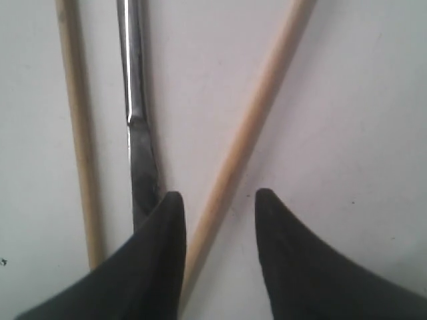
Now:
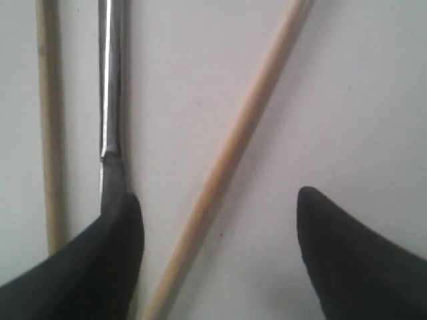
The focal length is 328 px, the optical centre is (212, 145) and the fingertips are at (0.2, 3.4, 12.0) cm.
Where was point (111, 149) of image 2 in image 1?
[136, 113]
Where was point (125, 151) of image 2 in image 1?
[150, 115]
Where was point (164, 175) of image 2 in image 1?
[190, 140]
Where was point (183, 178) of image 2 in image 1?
[209, 141]
